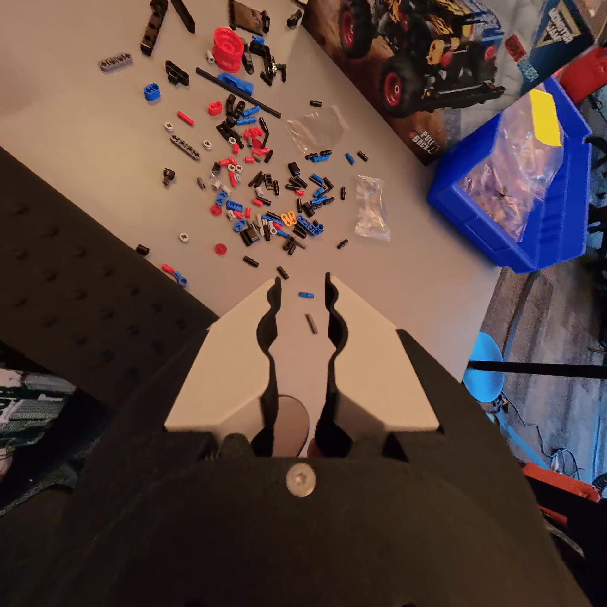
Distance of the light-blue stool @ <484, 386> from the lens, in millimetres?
Around 1330 mm.

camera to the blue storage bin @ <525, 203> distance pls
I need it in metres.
Around 0.384 m.

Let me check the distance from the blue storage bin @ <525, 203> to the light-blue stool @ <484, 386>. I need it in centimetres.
Around 126.8 cm.

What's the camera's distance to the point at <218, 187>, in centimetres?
Around 25.5 cm.

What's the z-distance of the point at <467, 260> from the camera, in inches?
Around 16.1 in.

